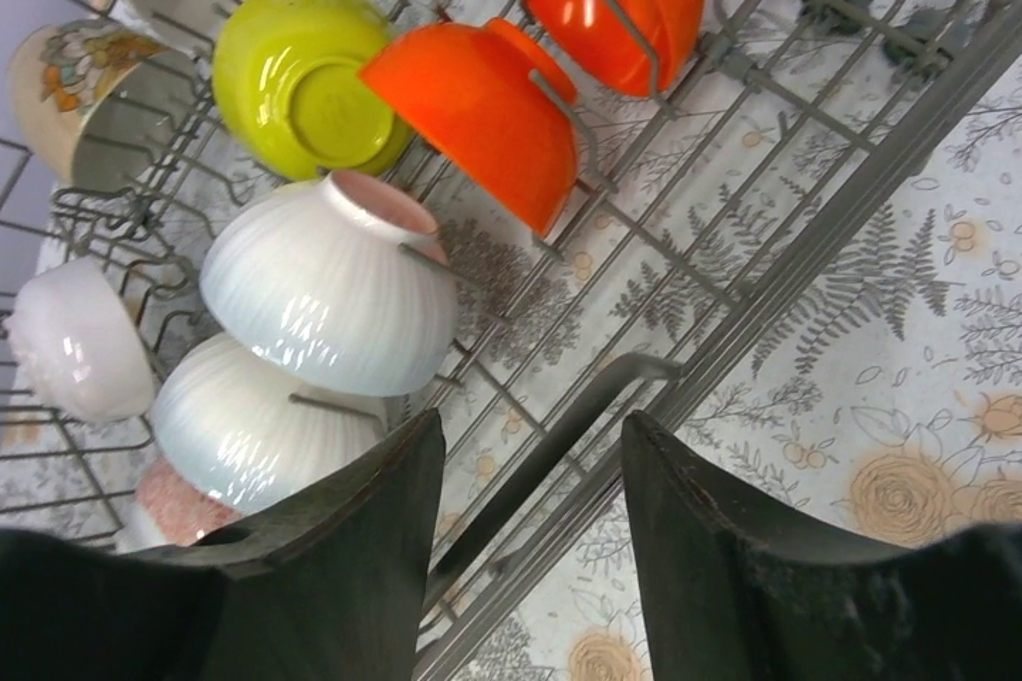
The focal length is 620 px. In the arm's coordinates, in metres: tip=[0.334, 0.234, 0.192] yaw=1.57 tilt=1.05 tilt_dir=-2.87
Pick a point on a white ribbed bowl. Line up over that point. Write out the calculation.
White ribbed bowl: at (254, 446)
Going straight down, the gripper lands at: (690, 420)
Gap right in the image ~ -0.167 m
Gap up in the image ~ -0.010 m
Image right, in the arm's axes = (cos(yaw), sin(yaw)) = (cos(1.57), sin(1.57)) = (0.001, 1.000)
Image up, in the arm's axes = (-sin(yaw), cos(yaw)) = (-1.000, 0.001)
Move = gap right * image right + gap up * image up = -0.167 * (0.001, 1.000) + (-0.010) * (-1.000, 0.001) = (0.010, -0.167) m
New position = tip + move = (0.334, 0.234) + (0.010, -0.167) = (0.344, 0.067) m
Length of the move = sqrt(0.010**2 + (-0.167)**2) = 0.167 m
Already lined up (within 0.02 m)? 0.167 >= 0.02, so no
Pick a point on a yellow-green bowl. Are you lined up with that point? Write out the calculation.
Yellow-green bowl: at (308, 119)
Going straight down, the gripper lands at: (690, 420)
Gap right in the image ~ -0.170 m
Gap up in the image ~ 0.157 m
Image right, in the arm's axes = (cos(yaw), sin(yaw)) = (cos(1.57), sin(1.57)) = (0.001, 1.000)
Image up, in the arm's axes = (-sin(yaw), cos(yaw)) = (-1.000, 0.001)
Move = gap right * image right + gap up * image up = -0.170 * (0.001, 1.000) + 0.157 * (-1.000, 0.001) = (-0.157, -0.170) m
New position = tip + move = (0.334, 0.234) + (-0.157, -0.170) = (0.177, 0.064) m
Length of the move = sqrt((-0.157)**2 + (-0.170)**2) = 0.231 m
Lined up (within 0.02 m)? 0.231 >= 0.02, so no
